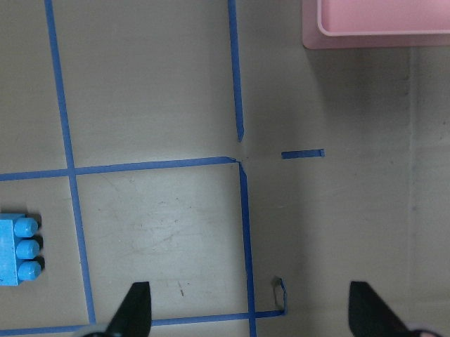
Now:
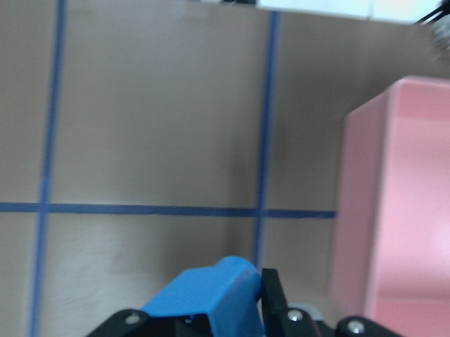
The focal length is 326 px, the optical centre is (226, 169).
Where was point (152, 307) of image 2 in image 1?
moved
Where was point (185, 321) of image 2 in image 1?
on the gripper
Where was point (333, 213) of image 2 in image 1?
out of view
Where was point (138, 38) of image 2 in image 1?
out of view
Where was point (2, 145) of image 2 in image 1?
out of view
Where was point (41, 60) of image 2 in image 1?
out of view
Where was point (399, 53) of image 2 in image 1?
out of view
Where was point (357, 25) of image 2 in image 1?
out of view
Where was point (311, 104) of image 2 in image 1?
out of view
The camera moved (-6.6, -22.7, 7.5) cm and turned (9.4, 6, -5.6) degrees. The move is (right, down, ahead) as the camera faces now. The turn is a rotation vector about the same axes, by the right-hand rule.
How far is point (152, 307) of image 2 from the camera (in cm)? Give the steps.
Same point in image 1: it moved, so can't triangulate
Depth: about 12.1 cm
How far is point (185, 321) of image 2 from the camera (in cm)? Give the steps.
Same point in image 1: it moves with the camera, so can't triangulate
Depth: about 11.1 cm
